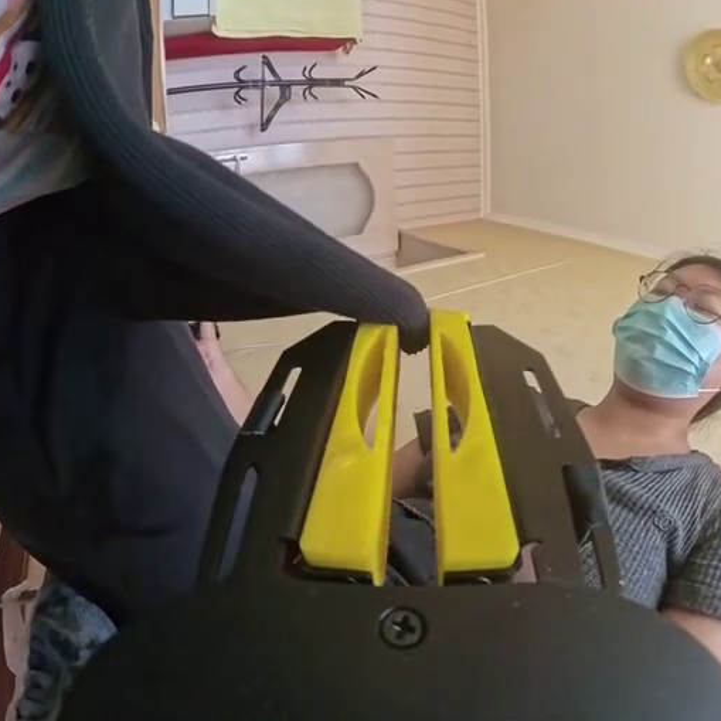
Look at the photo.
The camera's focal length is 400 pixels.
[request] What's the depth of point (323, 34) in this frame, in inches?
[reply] 73.9 inches.
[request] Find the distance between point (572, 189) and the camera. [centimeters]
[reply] 253.3 centimeters.
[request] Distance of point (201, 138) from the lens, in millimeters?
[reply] 2173 millimeters.
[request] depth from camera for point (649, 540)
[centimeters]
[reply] 31.3 centimeters.
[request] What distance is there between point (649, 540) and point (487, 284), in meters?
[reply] 1.770 meters.
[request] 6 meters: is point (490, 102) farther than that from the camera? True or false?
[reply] False.
